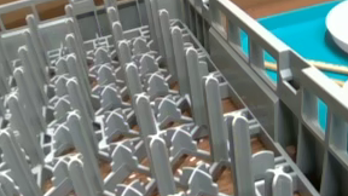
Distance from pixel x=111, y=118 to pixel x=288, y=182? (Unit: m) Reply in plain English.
Roughly 0.228 metres.
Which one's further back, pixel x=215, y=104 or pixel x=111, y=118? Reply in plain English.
Pixel x=111, y=118, by depth.
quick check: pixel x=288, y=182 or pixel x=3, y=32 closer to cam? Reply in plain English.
Pixel x=288, y=182 is nearer the lens.
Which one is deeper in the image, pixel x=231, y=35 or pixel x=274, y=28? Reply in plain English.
Pixel x=274, y=28, it's more distant.
